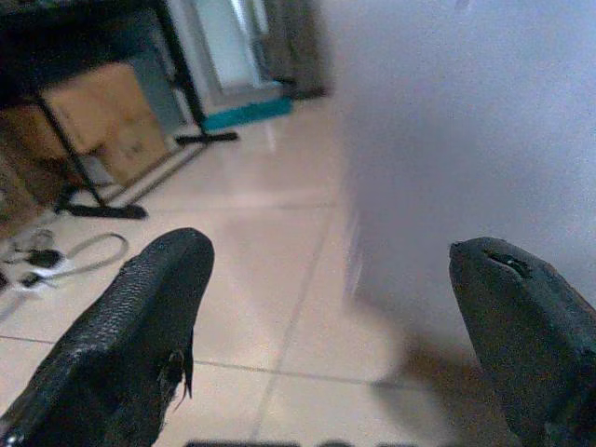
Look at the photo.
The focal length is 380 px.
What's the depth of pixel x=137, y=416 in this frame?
About 65mm from the camera.

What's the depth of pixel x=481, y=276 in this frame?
About 87mm from the camera.

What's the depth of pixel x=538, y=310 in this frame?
About 68mm from the camera.

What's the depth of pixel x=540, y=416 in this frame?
About 68mm from the camera.

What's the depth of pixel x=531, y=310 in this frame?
About 70mm from the camera.

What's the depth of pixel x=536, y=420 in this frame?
About 69mm from the camera.

